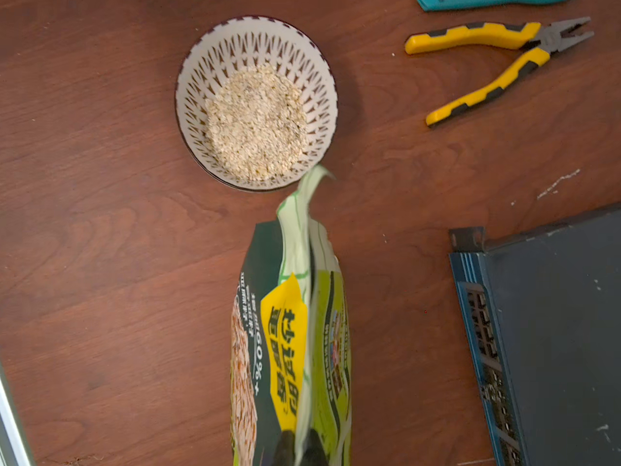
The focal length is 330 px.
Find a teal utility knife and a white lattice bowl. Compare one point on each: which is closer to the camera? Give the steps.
Teal utility knife: pixel (455, 0), depth: about 30.0 cm
White lattice bowl: pixel (247, 41), depth: about 25.2 cm
Comparison: 25.2 < 30.0
Closer: white lattice bowl
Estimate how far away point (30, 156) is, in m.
0.27
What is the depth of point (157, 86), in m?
0.28
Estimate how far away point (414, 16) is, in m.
0.30
